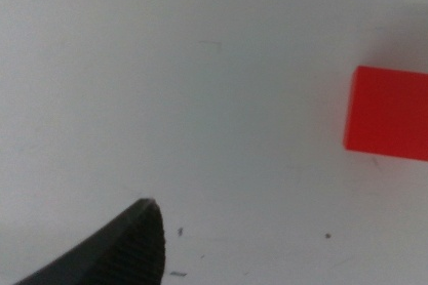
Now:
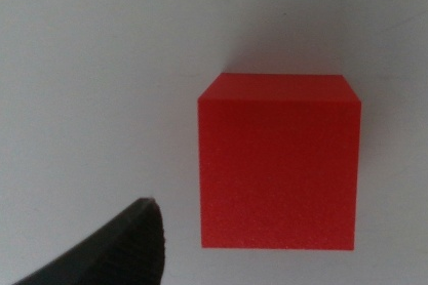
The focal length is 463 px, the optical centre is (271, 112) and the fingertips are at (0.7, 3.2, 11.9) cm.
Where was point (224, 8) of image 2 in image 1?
[361, 37]
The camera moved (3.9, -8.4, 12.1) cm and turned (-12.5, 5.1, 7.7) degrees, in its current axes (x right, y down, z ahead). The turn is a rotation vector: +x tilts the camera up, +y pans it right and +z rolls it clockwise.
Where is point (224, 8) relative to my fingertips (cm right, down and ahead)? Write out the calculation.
In image 1: (361, 37)
Lens distortion: small
With the camera's turn undone = (361, 37) rotated by (12.5, -5.1, -7.7) degrees = (305, -80)
Disparity in y = -80 − 8 = -88 px
Pixels from centre = -80 − 112 = -192 px
Depth = (focal length × move down − pixels from centre × move ahead) ÷ disparity = (463 × (-8.4) − (-192) × 12.1) ÷ (-88) = (-3889.2 − (-2323.2)) ÷ (-88) = -1566 ÷ (-88) = 17.8 cm
Right of the camera = (x − centre x) × depth ÷ focal length = (224 − 271) × 17.8 ÷ 463 = -1.8 cm
Down from the camera = (y − centre y) × depth ÷ focal length = (8 − 112) × 17.8 ÷ 463 = -4.0 cm
From the fingertips = (right, down, depth) − fingertips = (-1.8, -4.0, 17.8) − (0.7, 3.2, 11.9) = (-2.5, -7.2, 5.9) cm
Between the fingers? no
